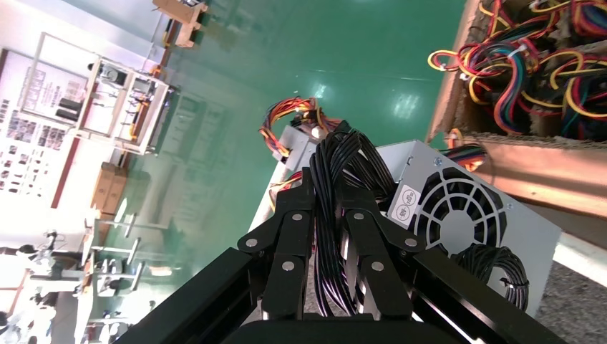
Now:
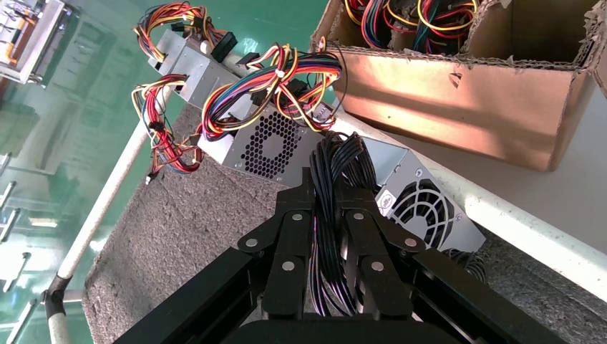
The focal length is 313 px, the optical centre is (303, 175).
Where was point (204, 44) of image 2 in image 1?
[316, 129]
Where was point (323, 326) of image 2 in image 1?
on the gripper
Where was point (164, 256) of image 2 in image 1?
hidden
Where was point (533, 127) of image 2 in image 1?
out of view
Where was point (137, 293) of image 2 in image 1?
out of view
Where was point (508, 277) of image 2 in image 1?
out of view
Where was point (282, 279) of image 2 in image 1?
on the gripper
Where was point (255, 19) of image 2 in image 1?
[329, 70]
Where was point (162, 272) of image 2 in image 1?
hidden
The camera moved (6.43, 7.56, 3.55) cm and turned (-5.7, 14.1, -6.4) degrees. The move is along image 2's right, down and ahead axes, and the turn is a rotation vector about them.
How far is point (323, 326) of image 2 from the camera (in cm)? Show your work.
In image 1: it moves with the camera, so can't triangulate
Depth: about 7.0 cm
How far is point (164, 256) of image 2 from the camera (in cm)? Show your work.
In image 1: hidden, so can't triangulate
Depth: about 58.6 cm
